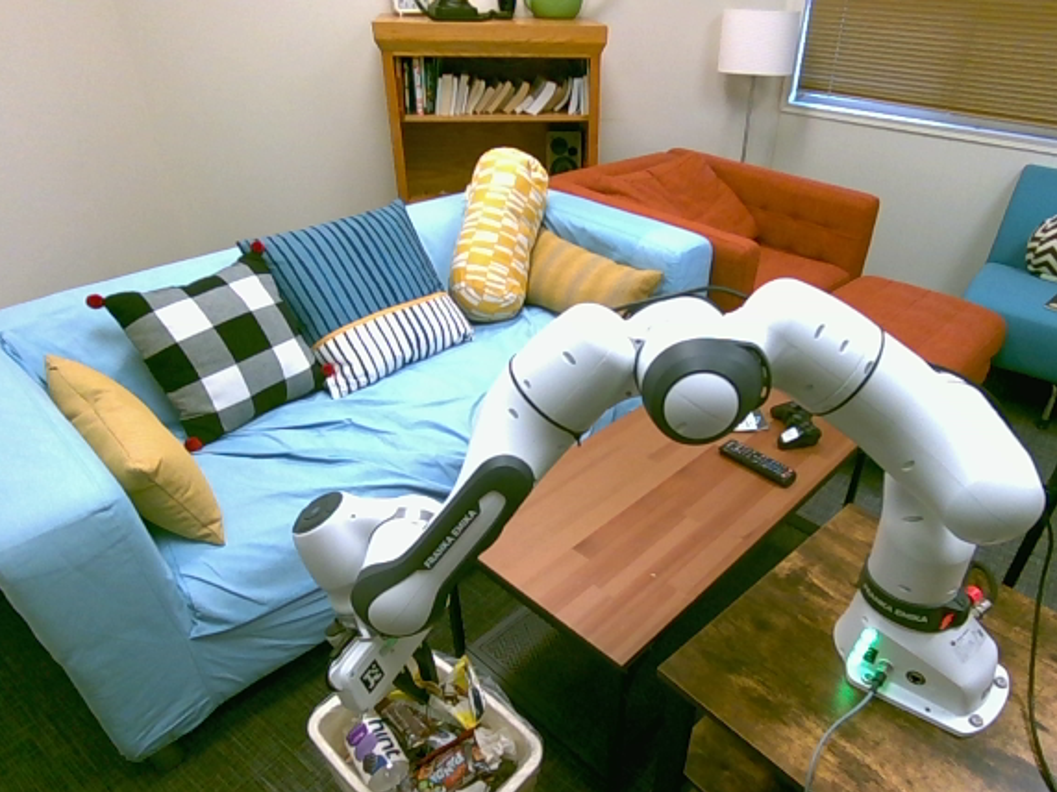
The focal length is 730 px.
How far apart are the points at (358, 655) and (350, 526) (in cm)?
17.1
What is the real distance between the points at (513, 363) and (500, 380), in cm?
2.2
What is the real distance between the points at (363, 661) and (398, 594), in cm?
18.6
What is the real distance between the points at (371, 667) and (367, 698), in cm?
3.7
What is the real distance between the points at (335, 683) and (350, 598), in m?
0.106
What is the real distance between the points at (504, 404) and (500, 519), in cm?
11.9
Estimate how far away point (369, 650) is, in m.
0.903
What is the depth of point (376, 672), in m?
0.916
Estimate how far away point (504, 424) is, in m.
0.750
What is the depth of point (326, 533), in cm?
82.5
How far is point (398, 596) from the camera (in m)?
0.765
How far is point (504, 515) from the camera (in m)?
0.757
